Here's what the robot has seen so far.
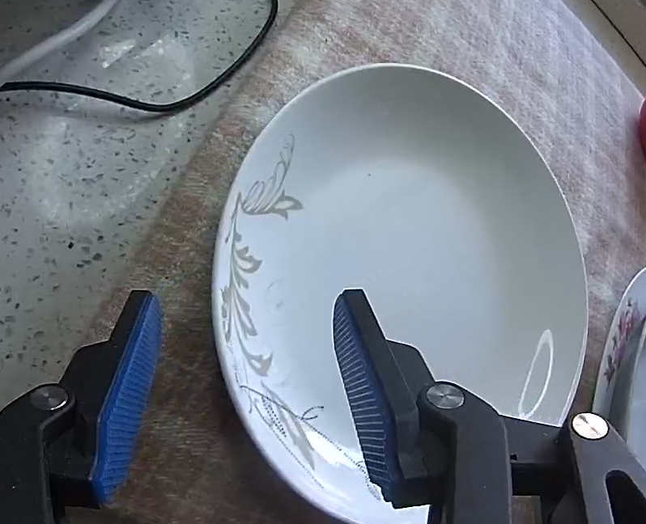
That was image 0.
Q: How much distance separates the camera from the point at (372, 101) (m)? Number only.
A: 0.186
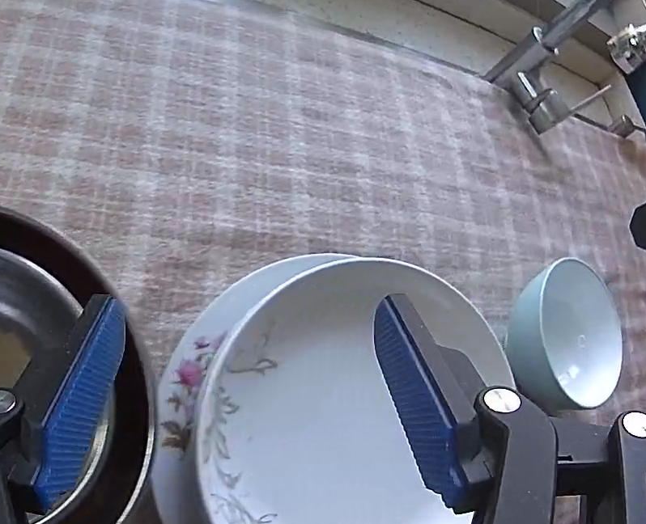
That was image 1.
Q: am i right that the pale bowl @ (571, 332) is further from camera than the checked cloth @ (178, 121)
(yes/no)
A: Yes.
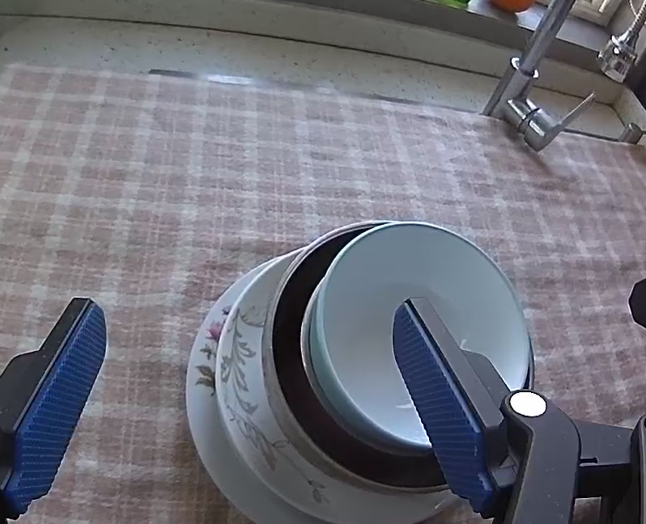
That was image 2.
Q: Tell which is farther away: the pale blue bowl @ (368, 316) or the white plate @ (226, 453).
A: white plate
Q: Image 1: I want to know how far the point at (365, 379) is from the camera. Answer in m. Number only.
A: 0.263
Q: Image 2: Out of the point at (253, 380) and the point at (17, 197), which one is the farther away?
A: point at (17, 197)
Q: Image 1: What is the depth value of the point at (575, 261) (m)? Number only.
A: 0.338
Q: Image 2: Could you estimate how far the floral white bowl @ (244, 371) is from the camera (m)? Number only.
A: 0.279
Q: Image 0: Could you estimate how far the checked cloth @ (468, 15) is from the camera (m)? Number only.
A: 0.266
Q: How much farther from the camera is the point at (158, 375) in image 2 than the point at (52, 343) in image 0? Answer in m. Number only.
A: 0.134
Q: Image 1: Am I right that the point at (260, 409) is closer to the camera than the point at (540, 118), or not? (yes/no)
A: Yes.
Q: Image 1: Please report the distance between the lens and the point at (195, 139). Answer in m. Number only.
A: 0.285
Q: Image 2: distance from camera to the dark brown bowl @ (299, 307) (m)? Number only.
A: 0.227
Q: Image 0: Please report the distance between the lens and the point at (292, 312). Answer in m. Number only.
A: 0.174
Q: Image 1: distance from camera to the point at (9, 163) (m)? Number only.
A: 0.224
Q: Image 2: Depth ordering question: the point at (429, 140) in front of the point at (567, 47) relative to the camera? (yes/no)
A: Yes.
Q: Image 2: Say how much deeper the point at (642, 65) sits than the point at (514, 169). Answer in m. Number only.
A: 0.182
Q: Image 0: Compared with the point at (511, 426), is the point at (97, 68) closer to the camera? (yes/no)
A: No.
